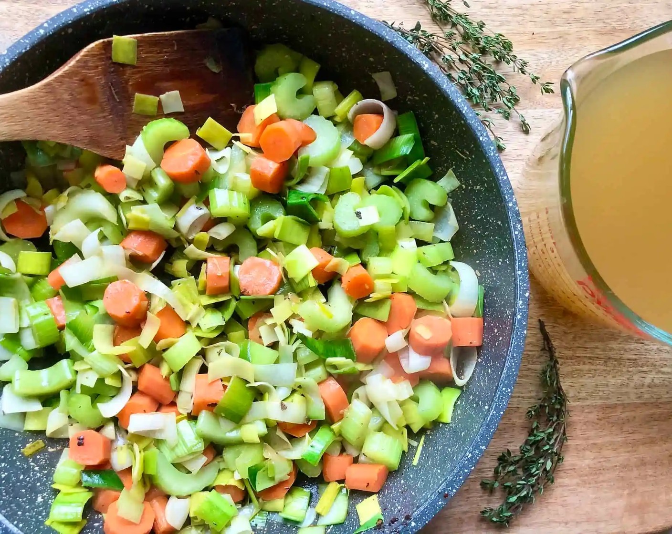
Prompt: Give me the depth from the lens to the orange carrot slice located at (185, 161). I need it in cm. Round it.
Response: approx. 43cm

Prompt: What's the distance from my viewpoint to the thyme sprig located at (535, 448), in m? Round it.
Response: approx. 0.46m

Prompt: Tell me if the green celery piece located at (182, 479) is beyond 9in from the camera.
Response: yes

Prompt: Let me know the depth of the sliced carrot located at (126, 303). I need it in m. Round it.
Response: approx. 0.43m

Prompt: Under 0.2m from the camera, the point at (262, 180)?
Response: no

